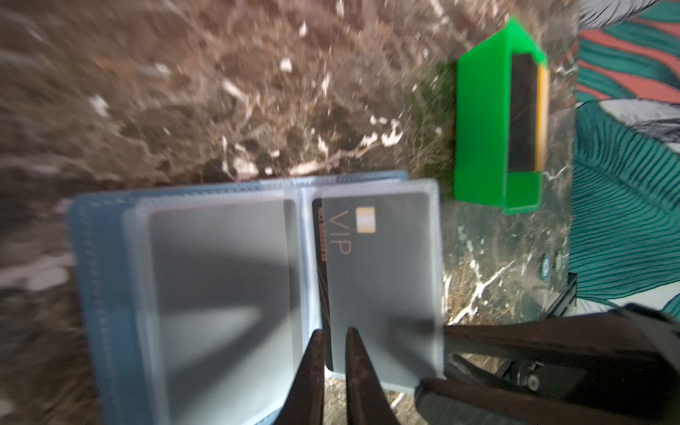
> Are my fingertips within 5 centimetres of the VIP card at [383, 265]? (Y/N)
Y
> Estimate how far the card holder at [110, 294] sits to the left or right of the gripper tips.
left by 7.0 centimetres
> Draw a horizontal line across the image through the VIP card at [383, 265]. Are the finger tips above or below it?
below
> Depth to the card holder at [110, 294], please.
7.6 centimetres
